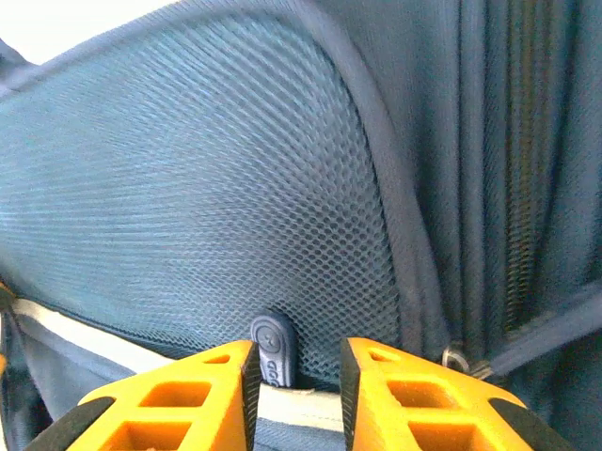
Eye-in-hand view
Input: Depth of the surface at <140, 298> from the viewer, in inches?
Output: Its depth is about 5.3in.
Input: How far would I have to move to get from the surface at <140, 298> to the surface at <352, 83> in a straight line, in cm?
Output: Approximately 10.7cm.
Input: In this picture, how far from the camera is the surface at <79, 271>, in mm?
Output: Estimated at 150mm.
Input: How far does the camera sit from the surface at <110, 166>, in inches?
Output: I'd estimate 4.7in.
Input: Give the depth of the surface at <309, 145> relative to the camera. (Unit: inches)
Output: It's 3.3in away.
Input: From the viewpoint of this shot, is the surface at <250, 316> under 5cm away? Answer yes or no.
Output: no
